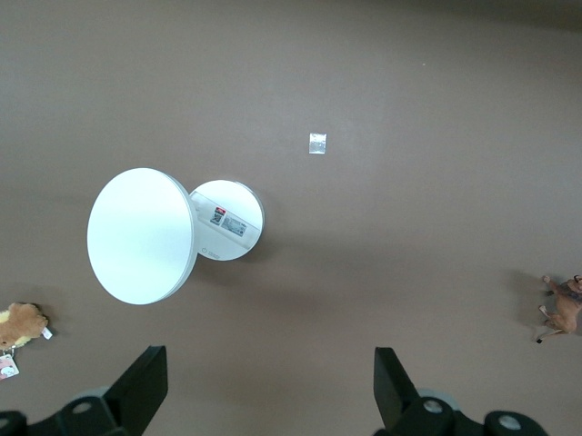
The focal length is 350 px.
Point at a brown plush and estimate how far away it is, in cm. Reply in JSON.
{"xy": [23, 322], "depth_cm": 53.1}
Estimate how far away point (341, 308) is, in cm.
56.0
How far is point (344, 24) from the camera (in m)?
0.506
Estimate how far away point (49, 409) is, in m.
0.577
